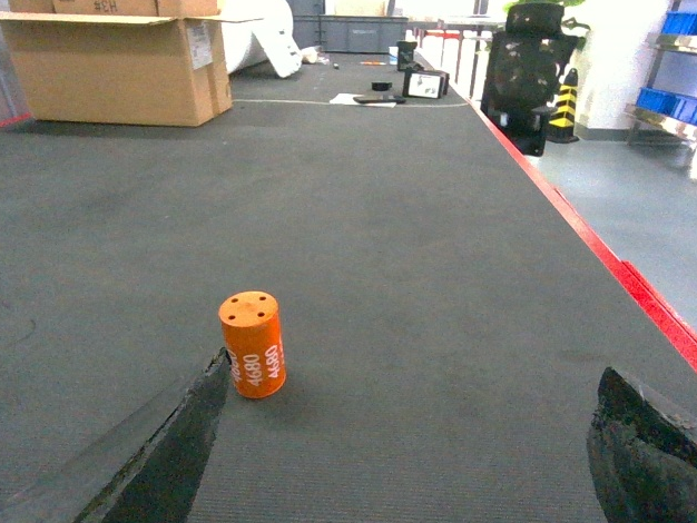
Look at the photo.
How much depth separates the orange cap at (254, 345) from pixel (458, 333)? Say it as you would aloud.
Answer:
eleven centimetres
Tell me the depth offset from pixel (144, 454) to pixel (226, 470). Say it as you would aloud.
Answer:
twenty-five centimetres
Please tell me whether pixel (332, 436) or pixel (548, 267) is farther from the camera.
Answer:
pixel (548, 267)
